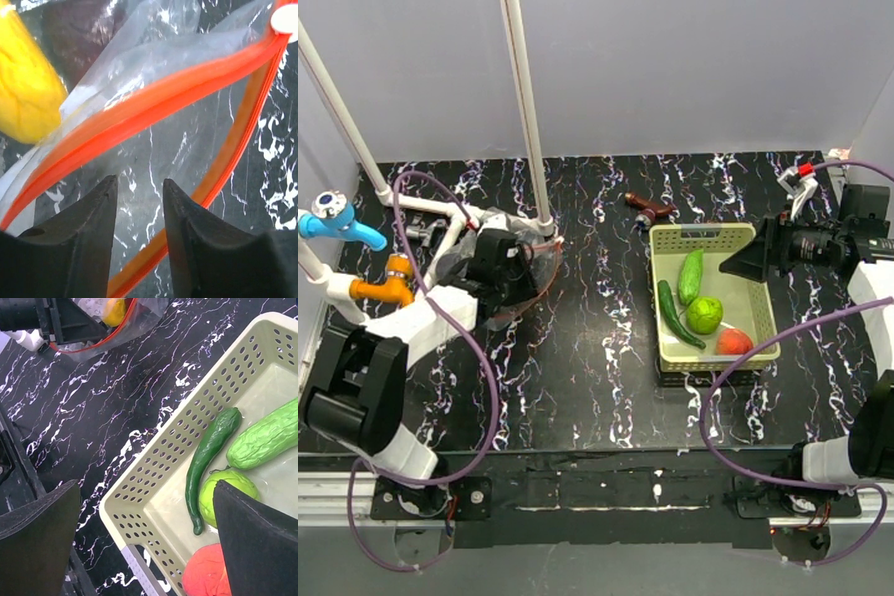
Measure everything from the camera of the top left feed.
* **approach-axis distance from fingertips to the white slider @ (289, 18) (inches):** 1.5
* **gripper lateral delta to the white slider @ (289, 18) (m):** right: 0.068
